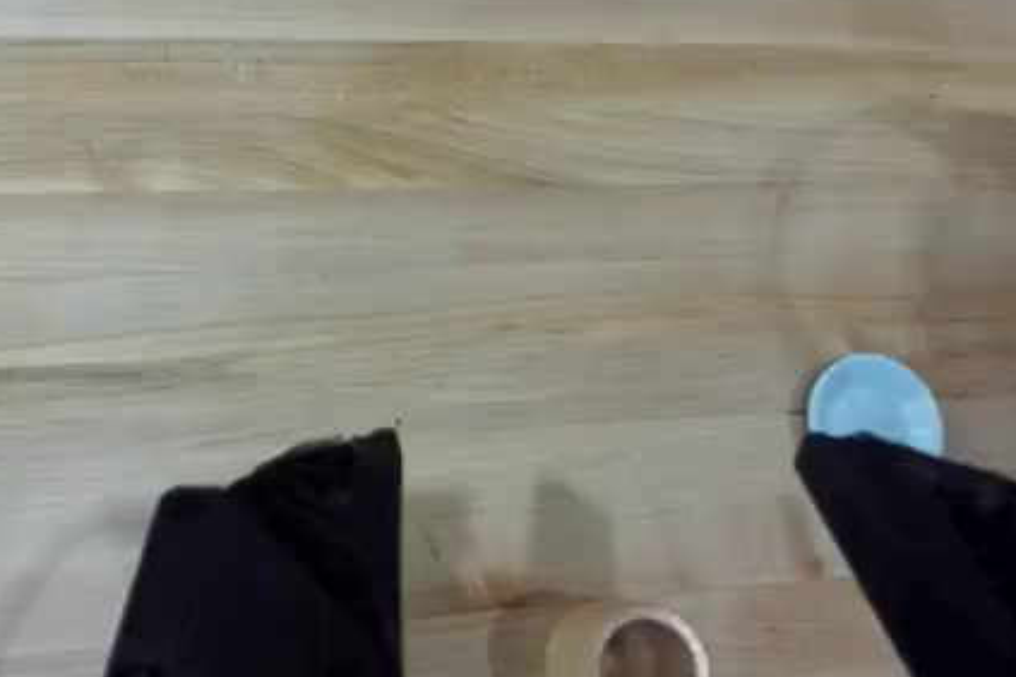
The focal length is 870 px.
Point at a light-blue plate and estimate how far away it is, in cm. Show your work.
Pixel: (873, 399)
Edges: (813, 386), (938, 411)
Size in pixels = sqrt((938 - 813)**2 + (411 - 386)**2) = 127 px
Actual size ~ 7.3 cm
Distance from the camera = focal length * actual size / size in pixels = 870 * 7.3 / 127 = 50.0 cm
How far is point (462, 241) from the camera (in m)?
0.48
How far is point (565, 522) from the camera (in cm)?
45.3
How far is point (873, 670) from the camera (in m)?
0.46
